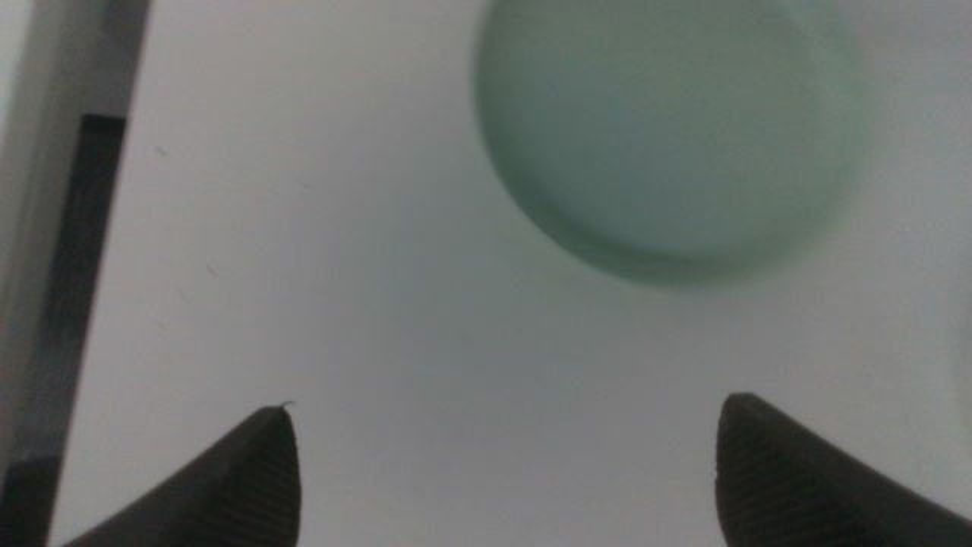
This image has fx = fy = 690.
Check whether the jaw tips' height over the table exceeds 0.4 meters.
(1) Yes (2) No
(2) No
